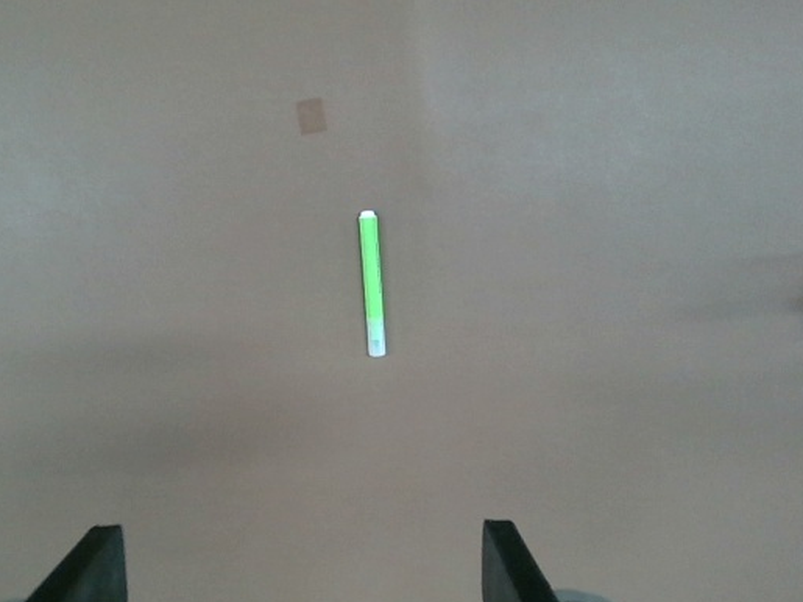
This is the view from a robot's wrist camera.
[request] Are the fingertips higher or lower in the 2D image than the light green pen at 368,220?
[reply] Lower.
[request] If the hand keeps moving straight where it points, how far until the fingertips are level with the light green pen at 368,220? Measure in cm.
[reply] 38.8 centimeters.
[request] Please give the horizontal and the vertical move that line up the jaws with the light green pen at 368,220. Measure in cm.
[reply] 3.1 centimeters right / 10.4 centimeters up.
